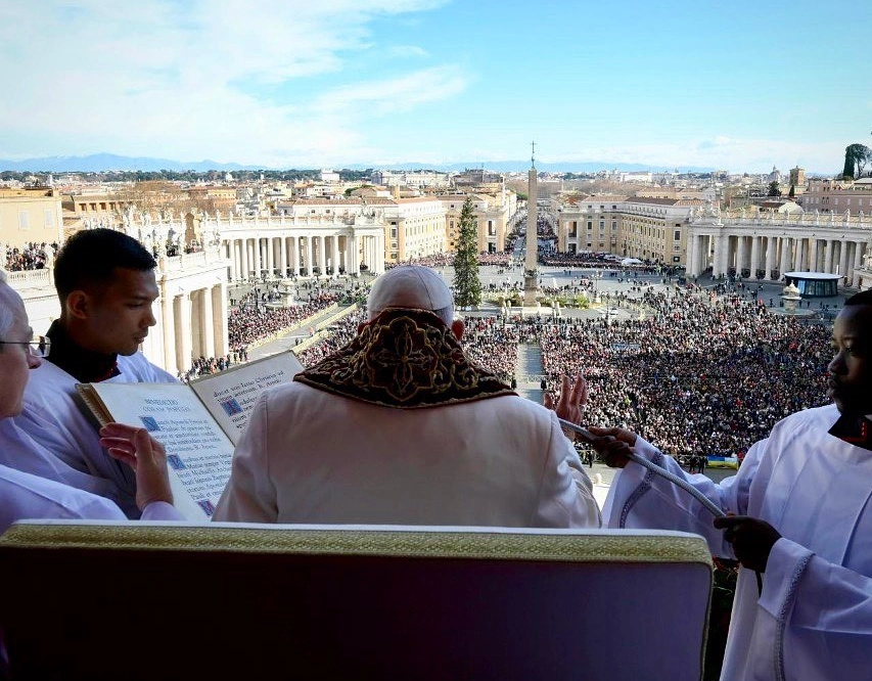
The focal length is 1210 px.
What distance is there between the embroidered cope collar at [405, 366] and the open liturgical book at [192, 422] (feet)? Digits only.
1.9
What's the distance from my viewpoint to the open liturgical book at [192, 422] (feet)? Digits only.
8.1
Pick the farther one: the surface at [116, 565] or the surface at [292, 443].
surface at [292, 443]
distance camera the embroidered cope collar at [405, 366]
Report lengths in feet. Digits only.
6.8
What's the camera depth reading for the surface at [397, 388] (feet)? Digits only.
6.8
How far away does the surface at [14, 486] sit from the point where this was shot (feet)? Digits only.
6.7
